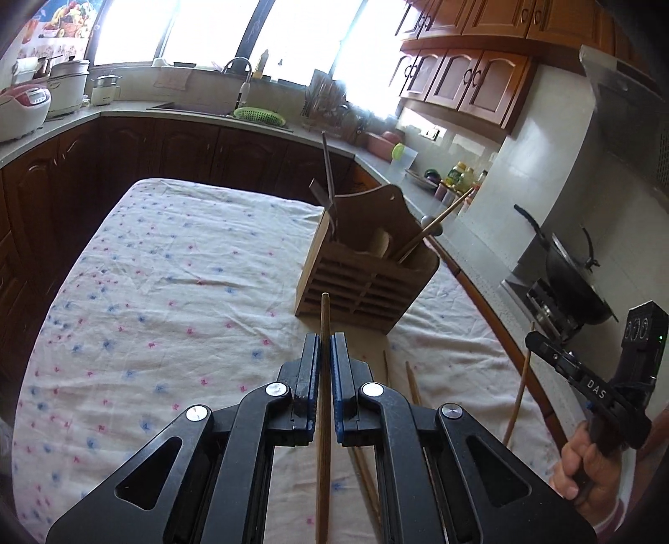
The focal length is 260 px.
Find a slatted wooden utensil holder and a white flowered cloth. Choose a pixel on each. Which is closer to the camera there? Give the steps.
Slatted wooden utensil holder: pixel (370, 289), depth ~ 30.8 cm
White flowered cloth: pixel (172, 312), depth ~ 25.7 cm
Compare the depths: 25.7 < 30.8
Closer: white flowered cloth
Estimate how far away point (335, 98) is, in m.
1.338
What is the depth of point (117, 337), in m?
0.201
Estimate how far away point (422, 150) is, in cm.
155.5
